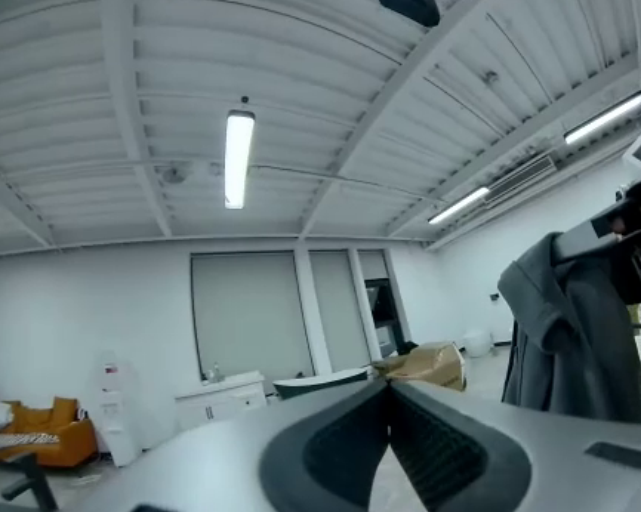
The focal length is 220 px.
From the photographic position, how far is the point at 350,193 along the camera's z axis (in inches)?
117.58

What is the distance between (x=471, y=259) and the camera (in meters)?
3.862

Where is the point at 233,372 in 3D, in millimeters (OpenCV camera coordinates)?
(-1235, 1513, 2829)

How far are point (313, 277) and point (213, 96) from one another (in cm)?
279.2

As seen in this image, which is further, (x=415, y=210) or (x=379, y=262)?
(x=379, y=262)

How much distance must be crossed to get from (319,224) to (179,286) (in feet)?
7.277

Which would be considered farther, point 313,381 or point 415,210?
point 415,210

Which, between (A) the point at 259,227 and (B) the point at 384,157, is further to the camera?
(A) the point at 259,227

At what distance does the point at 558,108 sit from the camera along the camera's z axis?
50.10 inches

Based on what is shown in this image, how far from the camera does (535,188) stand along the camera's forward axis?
2.379m

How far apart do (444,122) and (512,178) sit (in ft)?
5.638

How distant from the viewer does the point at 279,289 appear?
11.425ft

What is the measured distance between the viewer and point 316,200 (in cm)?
291.3

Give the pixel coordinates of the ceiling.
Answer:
[128, 74]

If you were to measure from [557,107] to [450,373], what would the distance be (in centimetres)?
332.6

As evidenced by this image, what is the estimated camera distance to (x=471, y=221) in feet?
11.570

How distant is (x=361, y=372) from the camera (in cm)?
269.3

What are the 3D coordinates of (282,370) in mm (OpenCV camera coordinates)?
(-608, 1613, 3037)
